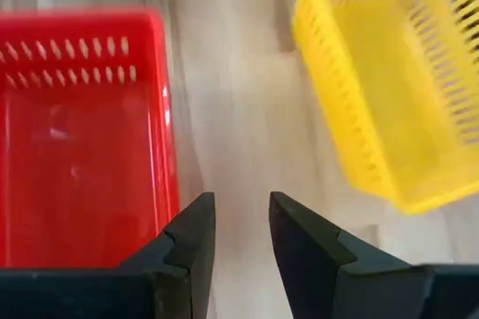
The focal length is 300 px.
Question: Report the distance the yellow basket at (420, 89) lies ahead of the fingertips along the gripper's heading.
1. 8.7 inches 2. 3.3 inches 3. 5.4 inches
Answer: 3. 5.4 inches

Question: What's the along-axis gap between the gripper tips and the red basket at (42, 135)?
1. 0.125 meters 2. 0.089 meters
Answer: 2. 0.089 meters

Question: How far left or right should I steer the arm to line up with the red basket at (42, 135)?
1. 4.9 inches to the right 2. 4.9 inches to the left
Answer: 2. 4.9 inches to the left

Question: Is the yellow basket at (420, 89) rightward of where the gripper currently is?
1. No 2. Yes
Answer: 2. Yes

